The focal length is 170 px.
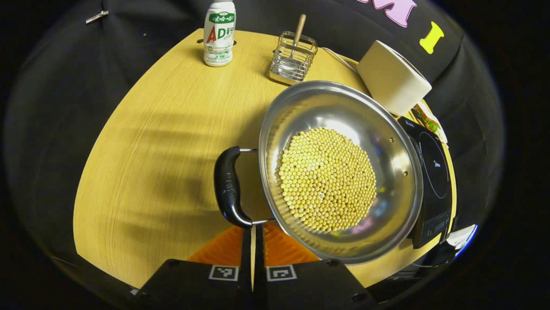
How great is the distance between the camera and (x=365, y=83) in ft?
1.388

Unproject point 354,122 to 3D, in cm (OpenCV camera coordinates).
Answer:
(15.0, -6.6, 28.5)

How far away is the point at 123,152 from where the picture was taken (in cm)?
16.9

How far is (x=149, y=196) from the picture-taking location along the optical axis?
161 mm

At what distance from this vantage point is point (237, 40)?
382 mm

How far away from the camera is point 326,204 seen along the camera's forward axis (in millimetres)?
222

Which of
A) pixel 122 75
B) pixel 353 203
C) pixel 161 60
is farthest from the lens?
pixel 122 75

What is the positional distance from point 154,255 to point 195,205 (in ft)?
0.328

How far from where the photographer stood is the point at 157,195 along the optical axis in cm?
16.6

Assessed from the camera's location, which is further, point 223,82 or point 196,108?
point 223,82

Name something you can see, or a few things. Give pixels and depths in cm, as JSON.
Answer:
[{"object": "milk bottle", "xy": [218, 31], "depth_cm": 21.8}]

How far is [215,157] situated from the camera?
0.214 m

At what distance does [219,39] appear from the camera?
23.3 centimetres

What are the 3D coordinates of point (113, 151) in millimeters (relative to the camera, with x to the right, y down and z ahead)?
(-238, -2, 163)

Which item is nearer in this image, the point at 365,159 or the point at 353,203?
the point at 353,203

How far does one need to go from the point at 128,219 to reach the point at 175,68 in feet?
1.119

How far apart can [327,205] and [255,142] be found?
5.83 inches

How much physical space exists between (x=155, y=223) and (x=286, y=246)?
0.161 m
